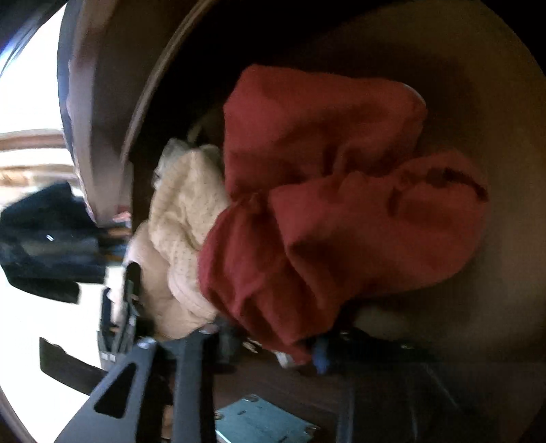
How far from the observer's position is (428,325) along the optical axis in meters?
0.08

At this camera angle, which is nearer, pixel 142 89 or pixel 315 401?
pixel 142 89

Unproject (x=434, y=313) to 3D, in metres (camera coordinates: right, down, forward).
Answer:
(0.080, 0.040, 0.078)

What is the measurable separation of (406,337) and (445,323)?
23 millimetres

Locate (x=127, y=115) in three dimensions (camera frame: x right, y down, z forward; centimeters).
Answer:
(-10.0, -8.1, 9.8)

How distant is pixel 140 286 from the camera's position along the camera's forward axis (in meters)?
0.17

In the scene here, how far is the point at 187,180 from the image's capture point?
5.53 inches

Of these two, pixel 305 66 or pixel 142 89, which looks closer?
pixel 142 89

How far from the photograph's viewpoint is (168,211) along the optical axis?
0.15m

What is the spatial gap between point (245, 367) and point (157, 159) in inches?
10.73

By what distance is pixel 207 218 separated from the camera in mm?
125

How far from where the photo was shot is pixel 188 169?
0.455 feet

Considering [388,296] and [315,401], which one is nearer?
[388,296]

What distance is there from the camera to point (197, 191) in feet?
0.42

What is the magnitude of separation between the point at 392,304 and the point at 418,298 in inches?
0.59

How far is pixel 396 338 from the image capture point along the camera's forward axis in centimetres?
9.1

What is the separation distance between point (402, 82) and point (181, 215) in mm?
175

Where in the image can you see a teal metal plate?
[262, 423]
